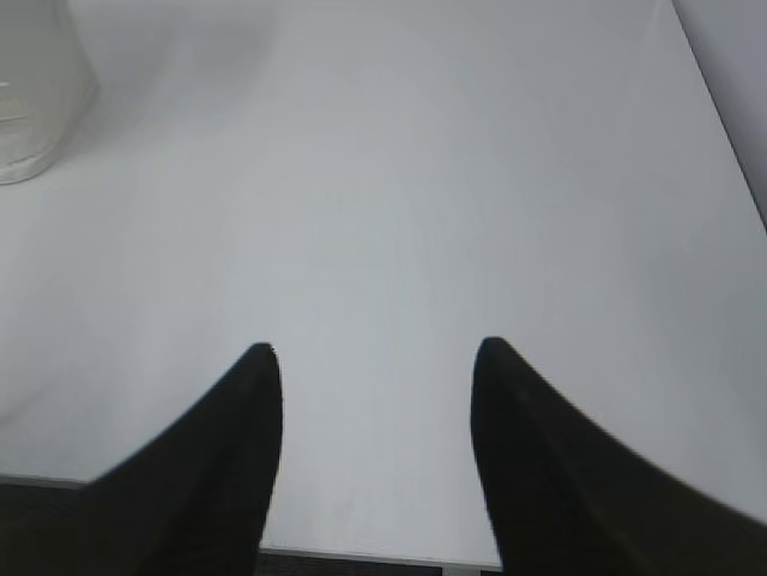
Do you know how far the fingertips are from the bag seen at (36, 90)?
(A) 21.1 cm (B) 64.9 cm (C) 12.0 cm (D) 37.0 cm
=> D
